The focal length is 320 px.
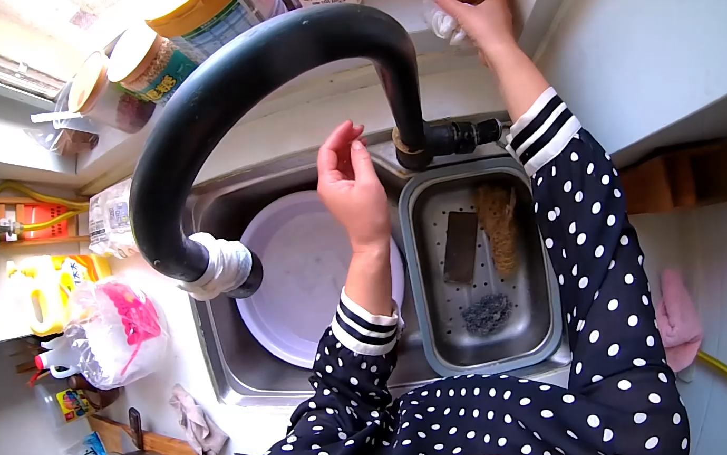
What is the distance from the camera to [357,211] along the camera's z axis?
306mm

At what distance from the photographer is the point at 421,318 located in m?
0.464

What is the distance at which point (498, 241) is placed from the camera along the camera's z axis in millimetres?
487

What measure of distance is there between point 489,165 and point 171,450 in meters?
0.824

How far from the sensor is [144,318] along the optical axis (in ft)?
1.439

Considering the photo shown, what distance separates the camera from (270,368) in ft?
1.896

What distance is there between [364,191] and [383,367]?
19.4 cm

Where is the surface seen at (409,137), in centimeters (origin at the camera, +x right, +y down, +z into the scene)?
(4.9, -9.8, 34.1)

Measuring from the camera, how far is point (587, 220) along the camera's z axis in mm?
212

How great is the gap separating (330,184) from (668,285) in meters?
0.514

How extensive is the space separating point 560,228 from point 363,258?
18.9 centimetres

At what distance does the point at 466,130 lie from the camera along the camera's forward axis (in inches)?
15.09

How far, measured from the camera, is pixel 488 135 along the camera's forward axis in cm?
35.3

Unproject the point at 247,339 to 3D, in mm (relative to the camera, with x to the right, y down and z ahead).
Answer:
(-240, 224, 602)

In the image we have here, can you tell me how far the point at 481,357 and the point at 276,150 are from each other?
495 mm

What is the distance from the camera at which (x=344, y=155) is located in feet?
1.055

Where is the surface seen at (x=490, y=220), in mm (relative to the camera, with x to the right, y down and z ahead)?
(206, -13, 498)
